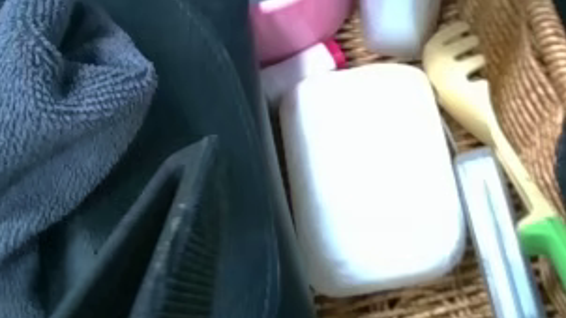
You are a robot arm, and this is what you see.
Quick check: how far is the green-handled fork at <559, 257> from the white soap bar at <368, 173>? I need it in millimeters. 71mm
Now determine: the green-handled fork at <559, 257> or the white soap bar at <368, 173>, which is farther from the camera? the white soap bar
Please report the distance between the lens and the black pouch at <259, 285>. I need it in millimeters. 158mm
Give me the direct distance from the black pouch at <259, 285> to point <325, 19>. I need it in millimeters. 122mm
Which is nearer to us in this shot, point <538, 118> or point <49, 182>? point <49, 182>
